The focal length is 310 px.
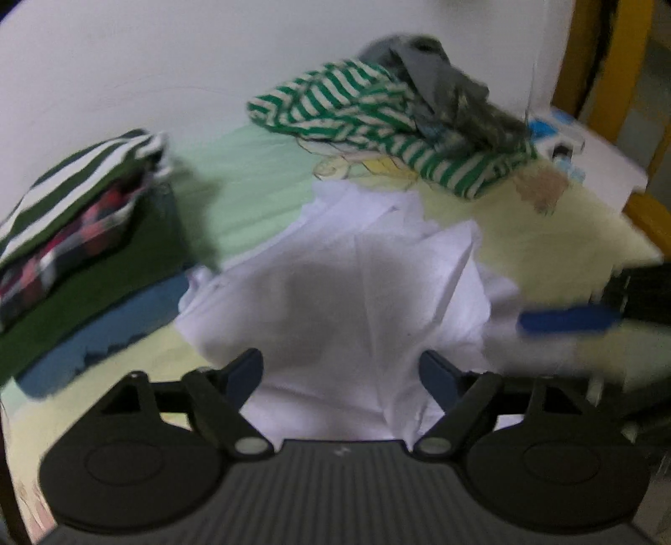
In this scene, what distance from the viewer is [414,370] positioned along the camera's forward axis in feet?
0.579

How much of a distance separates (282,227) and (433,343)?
0.176 metres

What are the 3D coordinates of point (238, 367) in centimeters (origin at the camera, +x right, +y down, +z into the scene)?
(-4.0, 3.3, 10.8)

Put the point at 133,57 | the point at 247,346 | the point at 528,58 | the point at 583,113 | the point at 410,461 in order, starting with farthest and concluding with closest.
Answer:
the point at 583,113, the point at 528,58, the point at 133,57, the point at 247,346, the point at 410,461

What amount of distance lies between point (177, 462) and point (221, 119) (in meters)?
0.435

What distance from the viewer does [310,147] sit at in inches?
14.61

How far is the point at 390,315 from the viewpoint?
0.626 feet

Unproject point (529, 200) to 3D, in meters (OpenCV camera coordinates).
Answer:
(0.214, -0.092, 0.310)

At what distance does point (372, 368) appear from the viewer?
184mm

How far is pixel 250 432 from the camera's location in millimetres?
65

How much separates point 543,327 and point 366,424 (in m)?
0.115

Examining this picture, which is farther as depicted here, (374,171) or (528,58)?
(528,58)

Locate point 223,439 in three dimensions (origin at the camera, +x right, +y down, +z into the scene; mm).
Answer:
(-28, 37, 61)

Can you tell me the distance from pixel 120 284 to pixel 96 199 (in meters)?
0.061

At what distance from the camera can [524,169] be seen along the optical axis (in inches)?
13.71

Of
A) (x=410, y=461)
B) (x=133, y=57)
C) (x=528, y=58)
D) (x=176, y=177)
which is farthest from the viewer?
(x=528, y=58)

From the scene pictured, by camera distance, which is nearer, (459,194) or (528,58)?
(459,194)

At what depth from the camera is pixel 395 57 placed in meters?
0.334

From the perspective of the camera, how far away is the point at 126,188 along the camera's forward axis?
0.162 meters

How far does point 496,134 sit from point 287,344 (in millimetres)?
326

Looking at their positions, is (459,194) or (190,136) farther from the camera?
(190,136)

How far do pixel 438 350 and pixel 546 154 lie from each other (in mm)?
748

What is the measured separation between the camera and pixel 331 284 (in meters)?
0.200
